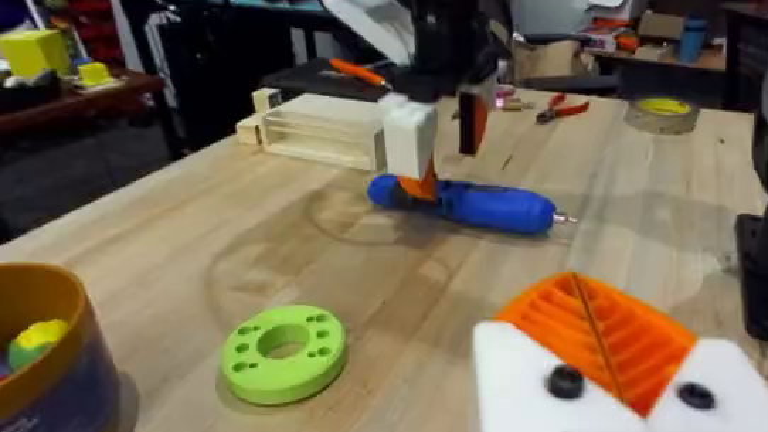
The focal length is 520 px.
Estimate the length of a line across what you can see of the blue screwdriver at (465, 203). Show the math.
Physical size: about 22.8 cm
Edges: (368, 189), (575, 219)
Size in pixels = sqrt((575 - 368)^2 + (219 - 189)^2) = 209 px
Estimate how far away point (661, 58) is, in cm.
188.5
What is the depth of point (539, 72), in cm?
153.6
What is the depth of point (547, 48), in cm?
149.4
